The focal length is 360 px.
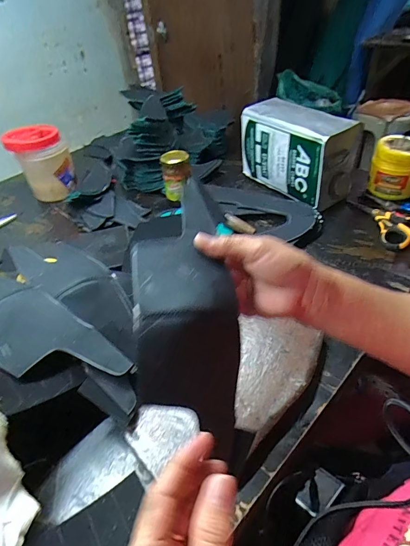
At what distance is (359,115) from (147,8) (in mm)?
1028

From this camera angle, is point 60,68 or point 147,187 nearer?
point 147,187

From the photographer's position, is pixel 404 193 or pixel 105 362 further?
pixel 404 193

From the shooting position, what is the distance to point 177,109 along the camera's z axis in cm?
97.9

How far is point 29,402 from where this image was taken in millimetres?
374

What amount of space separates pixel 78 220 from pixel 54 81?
956 mm

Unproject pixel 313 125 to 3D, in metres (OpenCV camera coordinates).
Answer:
(0.198, -0.268, 0.646)

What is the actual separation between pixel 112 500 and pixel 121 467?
0.032 metres

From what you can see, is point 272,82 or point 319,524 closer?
point 319,524

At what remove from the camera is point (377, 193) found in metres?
0.708

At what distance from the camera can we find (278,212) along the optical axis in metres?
0.695

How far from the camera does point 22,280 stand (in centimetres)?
46.8

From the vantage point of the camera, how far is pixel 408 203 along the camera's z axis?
27.11 inches

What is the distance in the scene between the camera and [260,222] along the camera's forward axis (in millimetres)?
710

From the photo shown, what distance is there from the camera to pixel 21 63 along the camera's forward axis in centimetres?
130.1

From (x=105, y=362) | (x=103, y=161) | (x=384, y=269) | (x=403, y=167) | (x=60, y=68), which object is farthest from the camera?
(x=60, y=68)

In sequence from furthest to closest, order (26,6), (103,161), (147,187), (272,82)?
(272,82), (26,6), (103,161), (147,187)

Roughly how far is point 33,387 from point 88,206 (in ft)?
1.585

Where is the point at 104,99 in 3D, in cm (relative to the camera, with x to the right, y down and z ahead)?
(-44.2, -75.9, 155.8)

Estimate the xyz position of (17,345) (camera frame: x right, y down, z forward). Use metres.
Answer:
(-0.205, 0.079, 0.388)

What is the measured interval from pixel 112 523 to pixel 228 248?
0.938 feet

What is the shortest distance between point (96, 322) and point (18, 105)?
1.284 meters

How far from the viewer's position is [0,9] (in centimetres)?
119.6
